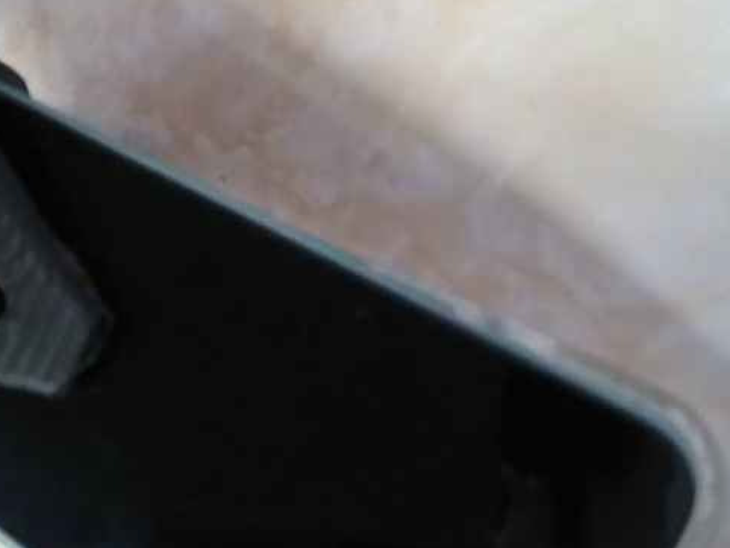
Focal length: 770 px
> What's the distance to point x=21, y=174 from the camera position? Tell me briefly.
Relative to the camera, point x=21, y=174 sits at a depth of 125 millimeters.
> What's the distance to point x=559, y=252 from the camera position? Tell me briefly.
Relative to the camera, point x=559, y=252 sits at a depth of 122 millimeters.
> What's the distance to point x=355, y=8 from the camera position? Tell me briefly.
Relative to the camera, point x=355, y=8 sits at a depth of 157 millimeters.
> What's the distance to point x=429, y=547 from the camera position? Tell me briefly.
Relative to the camera, point x=429, y=547 sits at a depth of 102 millimeters.
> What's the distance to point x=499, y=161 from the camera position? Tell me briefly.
Relative to the camera, point x=499, y=161 sits at a depth of 131 millimeters.
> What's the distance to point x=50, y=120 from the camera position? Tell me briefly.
Relative to the camera, point x=50, y=120 sits at a depth of 125 millimeters.
